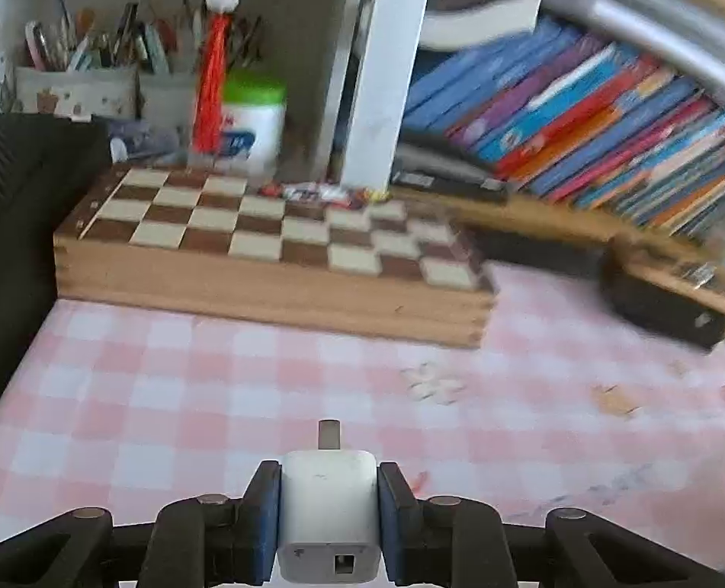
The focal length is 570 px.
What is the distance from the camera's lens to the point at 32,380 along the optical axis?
0.879 ft

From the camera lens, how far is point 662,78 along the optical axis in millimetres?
525

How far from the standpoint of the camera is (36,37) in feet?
1.59

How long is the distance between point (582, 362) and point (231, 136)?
1.161 feet

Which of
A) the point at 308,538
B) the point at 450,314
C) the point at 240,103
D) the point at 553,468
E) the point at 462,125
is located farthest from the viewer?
the point at 462,125

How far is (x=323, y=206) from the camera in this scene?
41.8 centimetres

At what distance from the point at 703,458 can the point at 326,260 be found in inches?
11.55

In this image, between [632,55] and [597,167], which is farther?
[597,167]

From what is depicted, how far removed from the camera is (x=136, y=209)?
36.0 centimetres

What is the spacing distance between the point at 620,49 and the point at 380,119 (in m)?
0.28

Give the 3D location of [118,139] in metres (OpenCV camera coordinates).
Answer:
(-0.240, -0.159, 0.517)

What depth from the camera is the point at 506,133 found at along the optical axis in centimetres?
54.4

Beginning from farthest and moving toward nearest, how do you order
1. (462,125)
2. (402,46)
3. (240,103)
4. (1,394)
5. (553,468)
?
(462,125) > (240,103) > (402,46) > (553,468) > (1,394)

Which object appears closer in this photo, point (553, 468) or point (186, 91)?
point (553, 468)

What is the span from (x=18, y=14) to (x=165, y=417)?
0.55m

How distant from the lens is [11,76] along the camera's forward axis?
0.52 m

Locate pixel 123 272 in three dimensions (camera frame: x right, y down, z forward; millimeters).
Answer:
(-145, -15, 327)

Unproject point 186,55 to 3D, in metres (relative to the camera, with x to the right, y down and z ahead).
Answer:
(-0.188, -0.266, 0.565)

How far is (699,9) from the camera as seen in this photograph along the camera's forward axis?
1.604ft

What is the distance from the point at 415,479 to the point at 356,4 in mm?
373

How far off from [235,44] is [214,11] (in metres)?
0.20

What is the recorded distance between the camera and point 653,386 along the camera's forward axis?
399 millimetres

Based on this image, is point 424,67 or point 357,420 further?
point 424,67
